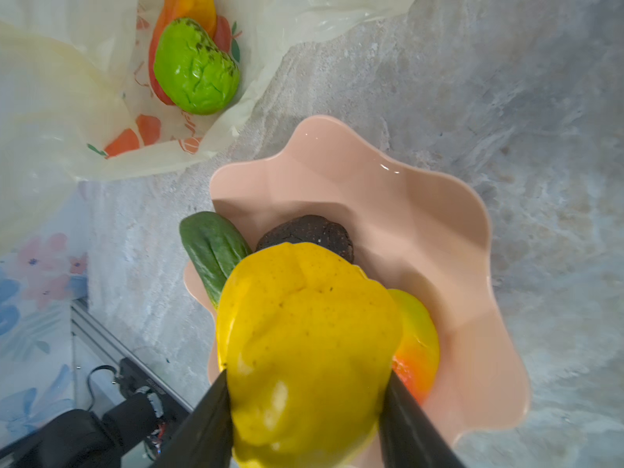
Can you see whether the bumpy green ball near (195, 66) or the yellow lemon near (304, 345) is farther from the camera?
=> The bumpy green ball is further.
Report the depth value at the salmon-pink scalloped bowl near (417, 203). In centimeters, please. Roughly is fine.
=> Depth: 17 centimeters.
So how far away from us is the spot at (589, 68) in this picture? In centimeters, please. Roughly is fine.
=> Depth: 15 centimeters.
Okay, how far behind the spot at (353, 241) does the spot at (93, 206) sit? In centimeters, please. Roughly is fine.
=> Looks like 24 centimeters.
